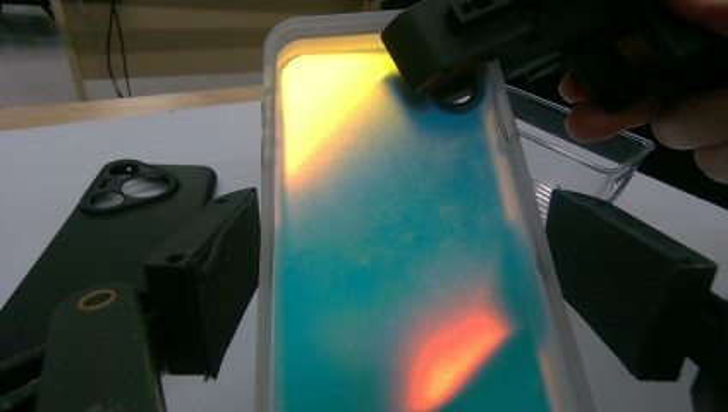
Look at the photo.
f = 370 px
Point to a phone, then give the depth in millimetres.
(395,258), 90 mm
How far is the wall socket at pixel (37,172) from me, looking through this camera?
I can't see the wall socket here.
